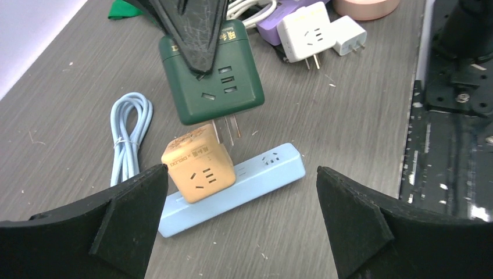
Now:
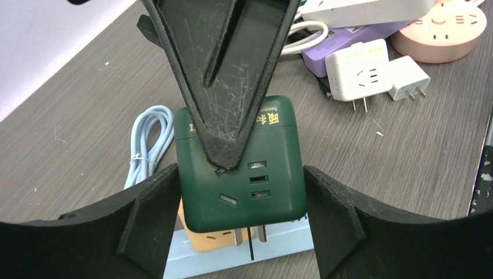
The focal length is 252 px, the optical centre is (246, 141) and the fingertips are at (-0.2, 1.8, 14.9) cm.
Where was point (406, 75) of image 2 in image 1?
[346, 31]
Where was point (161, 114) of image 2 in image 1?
[136, 100]
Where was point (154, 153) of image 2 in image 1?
[136, 134]
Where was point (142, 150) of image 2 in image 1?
[123, 134]
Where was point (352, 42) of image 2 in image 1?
[297, 8]
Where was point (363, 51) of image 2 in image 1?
[306, 14]
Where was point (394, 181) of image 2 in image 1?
[348, 121]
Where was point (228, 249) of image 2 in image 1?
[216, 196]
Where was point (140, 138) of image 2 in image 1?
[119, 124]
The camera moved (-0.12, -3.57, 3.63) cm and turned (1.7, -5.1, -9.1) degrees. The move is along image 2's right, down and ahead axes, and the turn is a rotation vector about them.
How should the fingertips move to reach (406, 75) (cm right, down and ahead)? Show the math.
In image 1: (346, 31)
Lens distortion: small
With the camera's turn undone = (346, 31) rotated by (-1.7, 5.1, 9.1) degrees = (388, 55)
Parallax in y = 55 - 75 = -20 px
Pixels from centre = 55 - 141 = -86 px
Depth = (focal length * move down - pixels from centre * move ahead) / parallax = (252 * (-3.57) - (-86) * 3.63) / (-20) = (-899.64 - (-312.18)) / (-20) = -587.46 / (-20) = 29.4 cm
Right of the camera: about 18.9 cm
Down from the camera: about -7.7 cm
Offset = (right, down, depth) - fingertips = (18.9, -7.7, 29.4) - (-0.2, 1.8, 14.9) = (19.1, -9.5, 14.5) cm
Between the fingers? no
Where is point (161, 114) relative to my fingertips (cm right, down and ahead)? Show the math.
In image 1: (136, 100)
Lens distortion: small
With the camera's turn undone = (136, 100) rotated by (-1.7, 5.1, 9.1) degrees = (169, 94)
Parallax in y = 94 - 114 = -20 px
Pixels from centre = 94 - 141 = -47 px
Depth = (focal length * move down - pixels from centre * move ahead) / parallax = (252 * (-3.57) - (-47) * 3.63) / (-20) = (-899.64 - (-170.61)) / (-20) = -729.03 / (-20) = 36.5 cm
Right of the camera = (x - centre x) * depth / focal length = (161 - 246) * 36.5 / 252 = -12.3 cm
Down from the camera = (y - centre y) * depth / focal length = (114 - 141) * 36.5 / 252 = -3.9 cm
Offset = (right, down, depth) - fingertips = (-12.3, -3.9, 36.5) - (-0.2, 1.8, 14.9) = (-12.1, -5.7, 21.6) cm
Between the fingers? no
